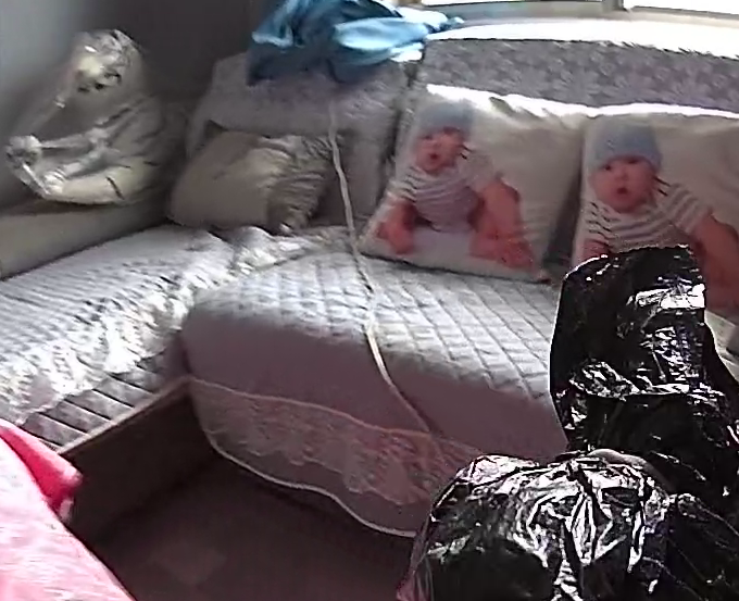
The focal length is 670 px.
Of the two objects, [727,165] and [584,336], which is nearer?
[584,336]

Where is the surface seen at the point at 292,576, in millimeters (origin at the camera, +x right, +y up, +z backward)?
(-145, -468, -1088)

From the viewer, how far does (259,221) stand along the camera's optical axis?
1.609 meters

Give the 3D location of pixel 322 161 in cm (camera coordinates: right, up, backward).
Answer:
(-12.5, 34.9, -165.2)

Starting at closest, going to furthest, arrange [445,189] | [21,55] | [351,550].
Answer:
1. [351,550]
2. [445,189]
3. [21,55]

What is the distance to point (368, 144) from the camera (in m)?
1.633

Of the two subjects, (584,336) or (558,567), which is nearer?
(558,567)

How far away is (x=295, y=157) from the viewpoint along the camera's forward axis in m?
1.655

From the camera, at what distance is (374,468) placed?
3.011ft

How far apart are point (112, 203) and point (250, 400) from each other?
101.5 centimetres

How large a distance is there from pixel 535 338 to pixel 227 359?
51.6 centimetres

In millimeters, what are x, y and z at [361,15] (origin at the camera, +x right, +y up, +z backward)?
(-52, 791, -1738)

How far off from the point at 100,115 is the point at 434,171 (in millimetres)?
1056

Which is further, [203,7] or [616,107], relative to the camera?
[203,7]

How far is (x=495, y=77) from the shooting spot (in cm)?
145.3

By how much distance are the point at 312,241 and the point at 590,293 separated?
1.318 metres

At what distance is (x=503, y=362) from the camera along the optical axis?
0.829m

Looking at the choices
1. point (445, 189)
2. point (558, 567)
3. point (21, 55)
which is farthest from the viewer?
point (21, 55)

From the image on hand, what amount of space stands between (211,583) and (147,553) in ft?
0.560

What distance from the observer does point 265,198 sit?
1606 millimetres

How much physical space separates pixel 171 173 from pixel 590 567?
203.9cm

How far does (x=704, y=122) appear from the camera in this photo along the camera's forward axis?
103.5 centimetres

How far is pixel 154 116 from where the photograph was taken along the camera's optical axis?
1.940 meters
